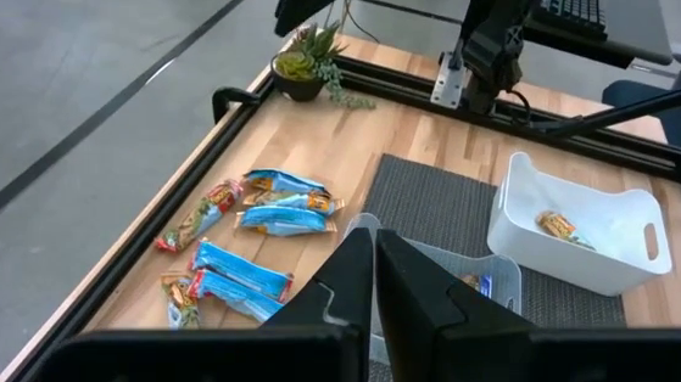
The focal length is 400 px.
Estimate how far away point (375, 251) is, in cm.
9.2
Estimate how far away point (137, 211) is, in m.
1.512
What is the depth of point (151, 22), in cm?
242.0
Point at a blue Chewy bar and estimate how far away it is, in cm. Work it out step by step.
Position in the image: (267, 281)
Opposite edges: (193, 253), (289, 288)
Span in pixels = √((289 - 193)² + (288 - 253)²) = 102 px
Actual span ≈ 12.4 cm
Distance = focal length × actual span / span in pixels = 400 × 12.4 / 102 = 48.6 cm
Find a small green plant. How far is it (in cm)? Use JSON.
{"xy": [305, 62], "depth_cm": 66.5}
